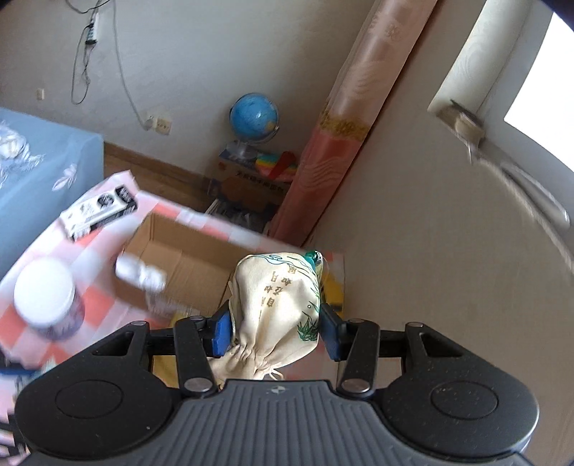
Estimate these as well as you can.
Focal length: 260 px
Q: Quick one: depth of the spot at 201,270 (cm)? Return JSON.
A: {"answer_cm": 43.1}
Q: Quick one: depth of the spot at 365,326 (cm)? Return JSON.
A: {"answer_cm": 8.9}
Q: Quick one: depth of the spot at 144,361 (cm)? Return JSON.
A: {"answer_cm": 6.5}
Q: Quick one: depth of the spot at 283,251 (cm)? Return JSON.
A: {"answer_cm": 54.2}
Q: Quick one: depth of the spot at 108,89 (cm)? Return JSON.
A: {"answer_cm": 108.1}
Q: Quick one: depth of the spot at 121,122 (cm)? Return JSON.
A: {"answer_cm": 122.6}
